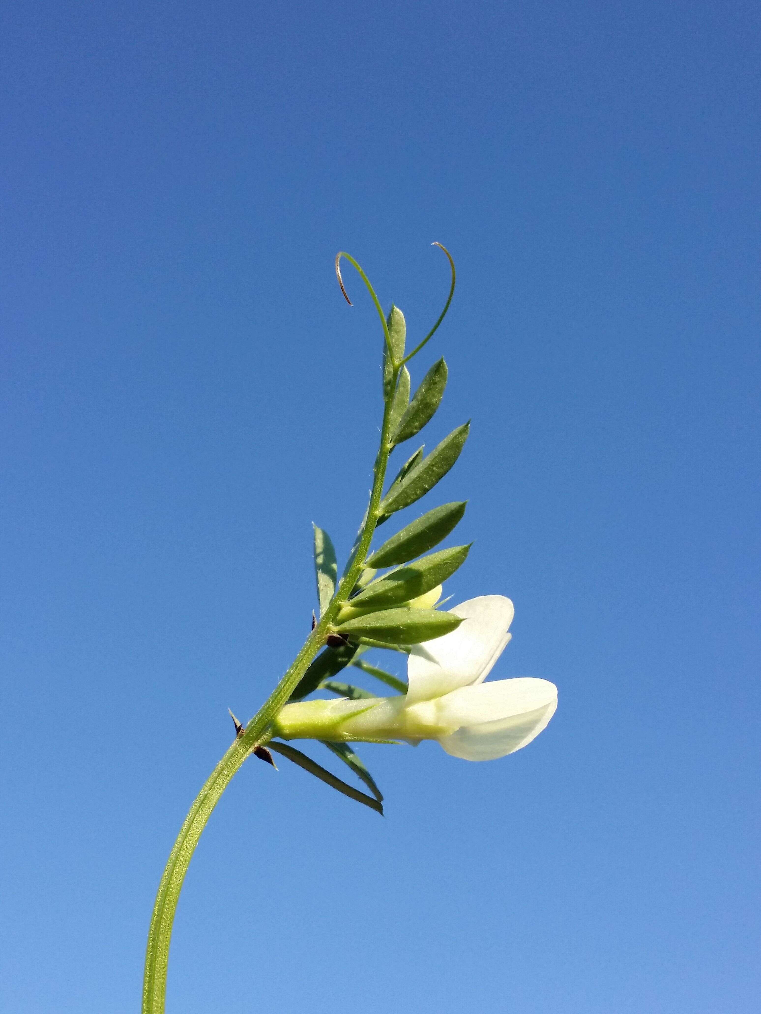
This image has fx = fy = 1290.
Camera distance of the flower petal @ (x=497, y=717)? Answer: approx. 128 millimeters
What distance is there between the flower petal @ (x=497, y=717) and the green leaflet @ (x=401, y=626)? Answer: approx. 15 millimeters
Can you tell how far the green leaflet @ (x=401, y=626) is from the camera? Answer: approx. 122 millimeters
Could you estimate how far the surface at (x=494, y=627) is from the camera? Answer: approx. 131 millimeters
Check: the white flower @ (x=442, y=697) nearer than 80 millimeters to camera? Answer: no
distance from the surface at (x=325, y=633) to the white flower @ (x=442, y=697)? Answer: approx. 16 millimeters
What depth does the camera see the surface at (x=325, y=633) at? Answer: approx. 123 millimeters
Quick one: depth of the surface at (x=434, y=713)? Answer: approx. 130 millimeters
